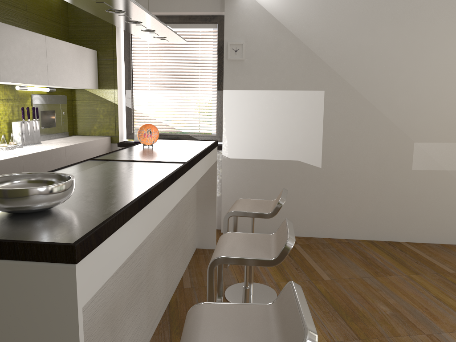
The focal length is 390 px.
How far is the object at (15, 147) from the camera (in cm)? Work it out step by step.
Endpoints: (6, 147), (22, 146)
True span ≈ 14.0 cm
Apparent span = √((22 - 6)² + (147 - 146)²) = 16 px
Distance from the camera = focal length · true span / apparent span = 390 · 14.0 / 16 = 341.2 cm
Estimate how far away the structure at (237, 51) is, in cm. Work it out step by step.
Endpoints: (235, 43), (235, 59)
True span ≈ 18.0 cm
Apparent span = 59 - 43 = 16 px
Distance from the camera = focal length · true span / apparent span = 390 · 18.0 / 16 = 438.8 cm
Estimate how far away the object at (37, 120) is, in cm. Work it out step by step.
Endpoints: (37, 107), (38, 130)
True span ≈ 21.3 cm
Apparent span = √((38 - 37)² + (130 - 107)²) = 23 px
Distance from the camera = focal length · true span / apparent span = 390 · 21.3 / 23 = 361.2 cm
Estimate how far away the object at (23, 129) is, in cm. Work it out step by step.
Endpoints: (22, 107), (24, 145)
True span ≈ 34.1 cm
Apparent span = √((24 - 22)² + (145 - 107)²) = 38 px
Distance from the camera = focal length · true span / apparent span = 390 · 34.1 / 38 = 350.0 cm
